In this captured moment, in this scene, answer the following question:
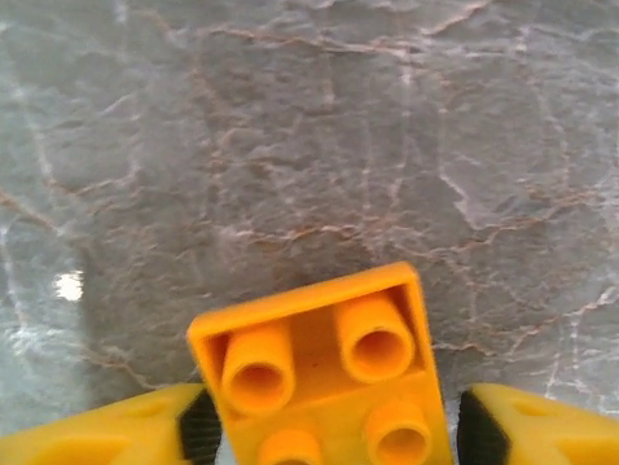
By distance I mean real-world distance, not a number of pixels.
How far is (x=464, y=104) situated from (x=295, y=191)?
3.0 centimetres

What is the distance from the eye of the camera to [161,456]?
0.068m

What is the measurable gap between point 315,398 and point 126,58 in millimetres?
56

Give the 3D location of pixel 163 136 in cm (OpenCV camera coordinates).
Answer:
(-2.2, -1.5, 7.8)

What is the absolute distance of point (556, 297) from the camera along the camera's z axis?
9.2 cm

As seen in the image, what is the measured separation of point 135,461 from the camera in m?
0.065

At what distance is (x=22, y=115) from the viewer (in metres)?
0.075

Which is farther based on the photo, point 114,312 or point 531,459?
point 114,312

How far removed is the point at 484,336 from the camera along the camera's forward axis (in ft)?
0.308

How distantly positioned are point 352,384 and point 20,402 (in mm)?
60

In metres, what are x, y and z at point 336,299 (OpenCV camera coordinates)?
(0.004, 0.009, 0.071)

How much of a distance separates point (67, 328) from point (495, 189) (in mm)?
76

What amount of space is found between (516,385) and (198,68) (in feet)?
0.268

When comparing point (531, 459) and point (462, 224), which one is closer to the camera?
point (531, 459)

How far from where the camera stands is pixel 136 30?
0.238ft

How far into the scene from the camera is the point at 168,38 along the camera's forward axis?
7.3 centimetres

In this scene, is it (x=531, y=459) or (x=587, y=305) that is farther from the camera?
(x=587, y=305)

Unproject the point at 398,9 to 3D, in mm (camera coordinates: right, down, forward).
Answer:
(13, -33, 74)

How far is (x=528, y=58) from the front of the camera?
0.078 meters

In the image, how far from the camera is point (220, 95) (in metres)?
0.076

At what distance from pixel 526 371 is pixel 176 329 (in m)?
0.066
